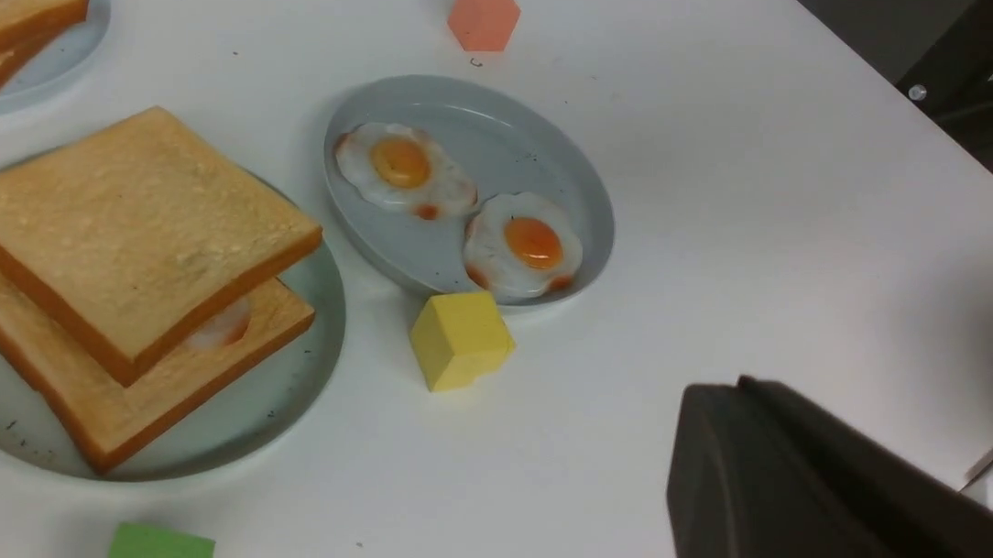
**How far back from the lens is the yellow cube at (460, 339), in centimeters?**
About 39.3 cm.

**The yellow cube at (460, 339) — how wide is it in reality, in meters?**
About 0.047 m.

